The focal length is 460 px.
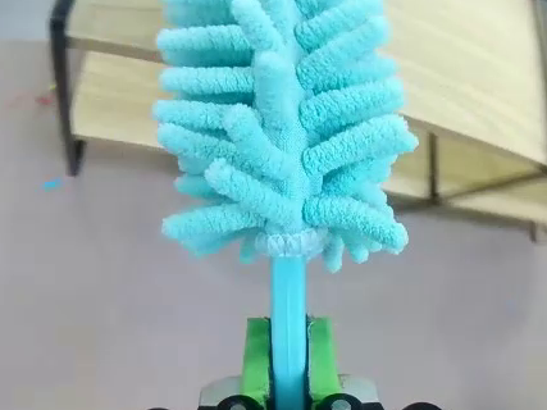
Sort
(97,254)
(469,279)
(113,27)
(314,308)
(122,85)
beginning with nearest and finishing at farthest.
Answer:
1. (113,27)
2. (122,85)
3. (97,254)
4. (314,308)
5. (469,279)

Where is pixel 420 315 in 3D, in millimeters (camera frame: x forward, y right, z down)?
(754, 253, 188)

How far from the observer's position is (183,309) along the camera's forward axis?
0.576 metres

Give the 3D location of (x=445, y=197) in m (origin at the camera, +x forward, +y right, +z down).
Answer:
(0.607, 0.234, -0.012)

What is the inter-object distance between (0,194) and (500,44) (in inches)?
23.21

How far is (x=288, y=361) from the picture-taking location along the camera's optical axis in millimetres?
126

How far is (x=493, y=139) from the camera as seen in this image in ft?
1.273

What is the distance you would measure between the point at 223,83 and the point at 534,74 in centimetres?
45.6

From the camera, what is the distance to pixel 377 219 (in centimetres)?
12.6

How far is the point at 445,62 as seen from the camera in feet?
1.235

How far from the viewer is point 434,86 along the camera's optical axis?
36.4cm

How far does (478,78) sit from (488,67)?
26 millimetres

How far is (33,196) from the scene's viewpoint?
20.37 inches

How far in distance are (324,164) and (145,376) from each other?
497mm

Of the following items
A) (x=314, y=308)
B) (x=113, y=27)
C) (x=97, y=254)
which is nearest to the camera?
(x=113, y=27)

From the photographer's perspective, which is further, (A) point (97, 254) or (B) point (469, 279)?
(B) point (469, 279)

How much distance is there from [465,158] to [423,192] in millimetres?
106

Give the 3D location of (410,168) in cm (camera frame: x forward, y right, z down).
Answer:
(58.5, 17.7, -4.9)

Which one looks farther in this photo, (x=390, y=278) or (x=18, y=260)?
(x=390, y=278)

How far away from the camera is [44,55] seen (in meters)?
0.555

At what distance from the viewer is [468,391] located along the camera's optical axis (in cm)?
78.0

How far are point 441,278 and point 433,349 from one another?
127mm
